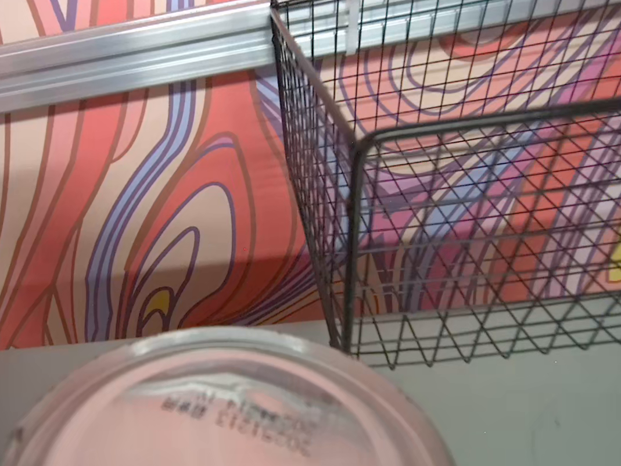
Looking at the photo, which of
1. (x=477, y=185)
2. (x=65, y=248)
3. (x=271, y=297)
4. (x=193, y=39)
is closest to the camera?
(x=193, y=39)

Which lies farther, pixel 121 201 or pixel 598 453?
pixel 121 201

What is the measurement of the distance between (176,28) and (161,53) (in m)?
0.017

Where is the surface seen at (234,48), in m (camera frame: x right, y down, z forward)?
(-0.043, -0.096, 0.212)

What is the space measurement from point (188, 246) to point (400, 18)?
0.225 m

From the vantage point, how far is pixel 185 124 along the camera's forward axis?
0.895 ft

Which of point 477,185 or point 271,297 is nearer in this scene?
point 477,185

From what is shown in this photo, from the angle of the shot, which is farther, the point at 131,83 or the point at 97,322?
the point at 97,322

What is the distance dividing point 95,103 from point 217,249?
5.93 inches

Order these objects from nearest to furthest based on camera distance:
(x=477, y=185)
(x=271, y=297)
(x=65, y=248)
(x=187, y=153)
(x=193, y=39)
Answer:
(x=193, y=39), (x=187, y=153), (x=65, y=248), (x=477, y=185), (x=271, y=297)

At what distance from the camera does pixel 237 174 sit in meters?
0.305

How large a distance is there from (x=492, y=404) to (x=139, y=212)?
26.4 centimetres

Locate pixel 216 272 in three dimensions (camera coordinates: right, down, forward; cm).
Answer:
(-9.0, 3.4, 35.5)

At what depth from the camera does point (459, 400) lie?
15.8cm

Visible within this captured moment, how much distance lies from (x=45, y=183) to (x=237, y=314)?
21.1 centimetres

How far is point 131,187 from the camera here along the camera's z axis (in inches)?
11.43

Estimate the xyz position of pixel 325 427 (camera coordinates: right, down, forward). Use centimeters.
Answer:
(0.2, 3.1, 6.8)

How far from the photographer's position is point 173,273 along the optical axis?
1.136ft

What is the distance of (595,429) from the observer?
0.496 feet

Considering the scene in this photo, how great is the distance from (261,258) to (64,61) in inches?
8.46

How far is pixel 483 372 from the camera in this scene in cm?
16.5

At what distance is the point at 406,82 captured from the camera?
0.963 ft

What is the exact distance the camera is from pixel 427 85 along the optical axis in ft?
0.977
